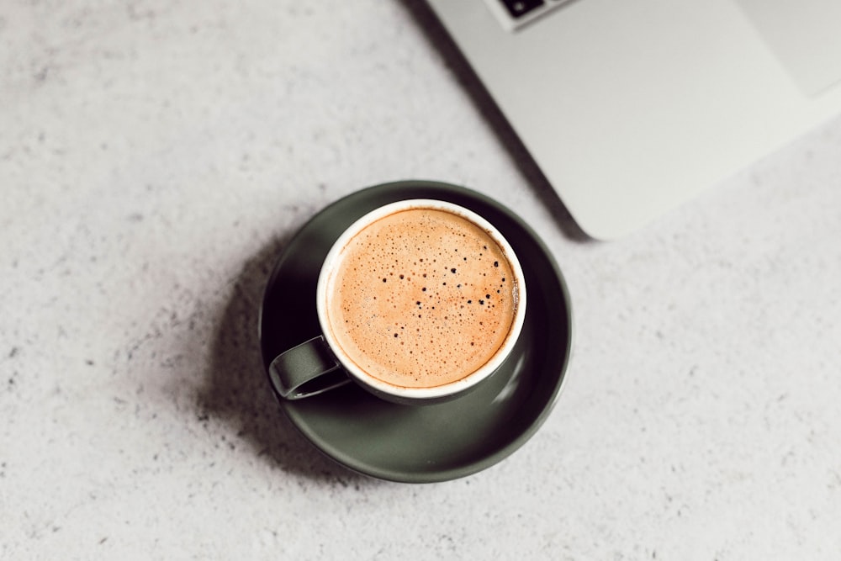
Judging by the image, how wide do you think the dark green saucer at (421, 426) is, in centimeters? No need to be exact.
about 14 cm

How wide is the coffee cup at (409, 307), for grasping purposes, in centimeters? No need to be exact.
about 9 cm

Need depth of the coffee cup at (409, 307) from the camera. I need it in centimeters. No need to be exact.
about 47 cm

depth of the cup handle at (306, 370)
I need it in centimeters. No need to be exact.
about 45 cm

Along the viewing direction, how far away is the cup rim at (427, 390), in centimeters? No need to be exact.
about 46 cm

